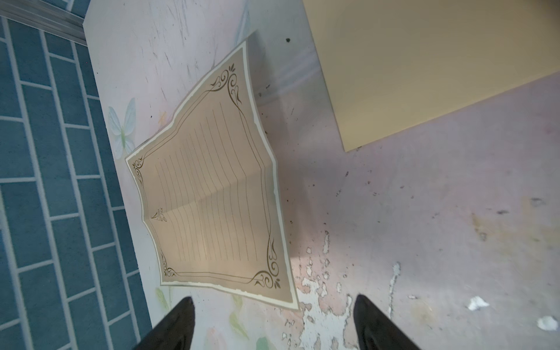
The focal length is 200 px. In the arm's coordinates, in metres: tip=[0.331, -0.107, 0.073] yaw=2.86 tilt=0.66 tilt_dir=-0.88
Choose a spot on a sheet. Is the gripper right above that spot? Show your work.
Sheet: pixel (203, 169)
Spot straight below the gripper: (318, 253)
Offset right in the picture ≈ -0.133 m
Offset up in the picture ≈ 0.059 m
Picture right, in the arm's axes = (cos(yaw), sin(yaw)) = (cos(2.86), sin(2.86)) = (-0.961, 0.278)
Picture up, in the arm's axes = (-sin(yaw), cos(yaw)) = (-0.278, -0.961)
Move = offset right * picture right + offset up * picture up = -0.133 * (-0.961, 0.278) + 0.059 * (-0.278, -0.961) = (0.111, -0.094) m
Goal = tip + move = (0.331, -0.107) + (0.111, -0.094) = (0.442, -0.201) m
Length of the move = sqrt(0.111^2 + (-0.094)^2) = 0.145 m
Lined up (within 0.02 m)? 0.145 >= 0.02, so no
